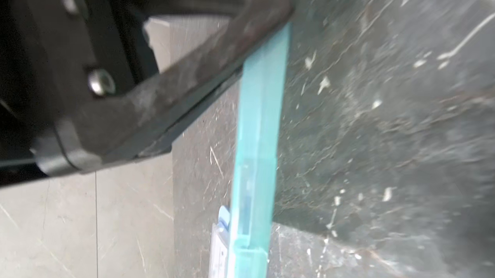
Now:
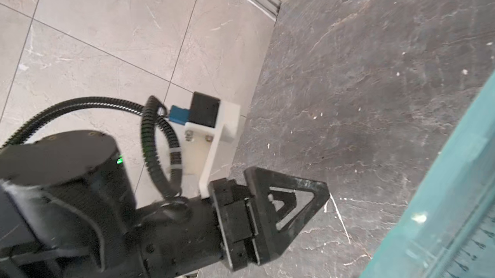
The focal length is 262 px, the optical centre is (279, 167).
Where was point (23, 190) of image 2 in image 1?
out of view
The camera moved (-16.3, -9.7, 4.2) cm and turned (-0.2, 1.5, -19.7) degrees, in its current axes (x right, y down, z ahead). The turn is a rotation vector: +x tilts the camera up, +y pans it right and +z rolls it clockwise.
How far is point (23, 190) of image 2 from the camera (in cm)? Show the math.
Match in image 1: out of view, so can't triangulate
Estimated depth ≈ 12.7 cm
